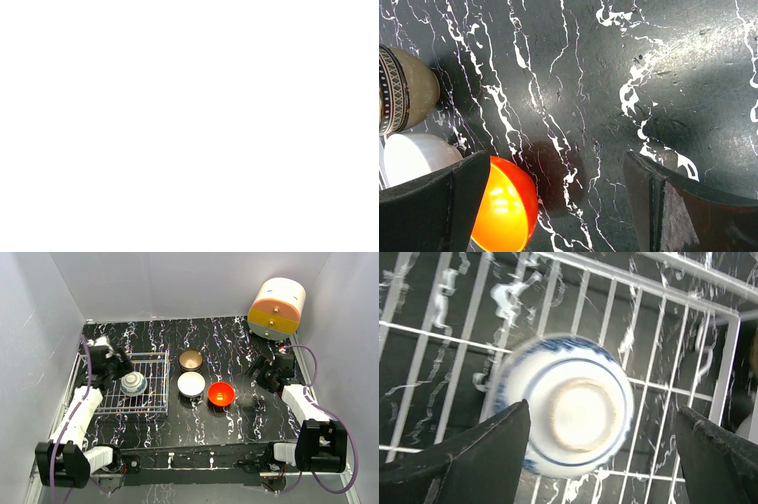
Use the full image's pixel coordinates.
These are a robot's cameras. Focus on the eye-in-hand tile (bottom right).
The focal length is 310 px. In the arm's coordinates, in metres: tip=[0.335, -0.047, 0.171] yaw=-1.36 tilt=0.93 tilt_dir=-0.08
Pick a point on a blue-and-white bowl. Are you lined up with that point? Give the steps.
Blue-and-white bowl: at (571, 408)
Spot straight below the gripper: (570, 399)
Gap right in the picture ≈ 0.001 m
Gap up in the picture ≈ -0.005 m
Picture right, in the arm's axes = (cos(yaw), sin(yaw)) = (cos(-1.36), sin(-1.36)) = (0.209, -0.978)
Picture up, in the arm's axes = (-sin(yaw), cos(yaw)) = (0.978, 0.209)
Move = gap right · picture right + gap up · picture up = 0.001 · (0.209, -0.978) + (-0.005) · (0.978, 0.209) = (-0.005, -0.002) m
Goal = tip + move = (0.335, -0.047) + (-0.005, -0.002) = (0.330, -0.049) m
Length of the move = √((-0.005)² + (-0.002)²) = 0.005 m
Lined up (within 0.02 m)? 0.005 < 0.02, so yes
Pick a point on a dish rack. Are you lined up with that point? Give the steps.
Dish rack: at (674, 296)
Spot straight below the gripper: (570, 399)
Gap right in the picture ≈ 0.115 m
Gap up in the picture ≈ 0.090 m
Picture right, in the arm's axes = (cos(yaw), sin(yaw)) = (cos(-1.36), sin(-1.36)) = (0.209, -0.978)
Picture up, in the arm's axes = (-sin(yaw), cos(yaw)) = (0.978, 0.209)
Move = gap right · picture right + gap up · picture up = 0.115 · (0.209, -0.978) + 0.090 · (0.978, 0.209) = (0.112, -0.094) m
Goal = tip + move = (0.335, -0.047) + (0.112, -0.094) = (0.447, -0.141) m
Length of the move = √(0.112² + (-0.094)²) = 0.146 m
Lined up (within 0.02 m)? 0.146 ≥ 0.02, so no
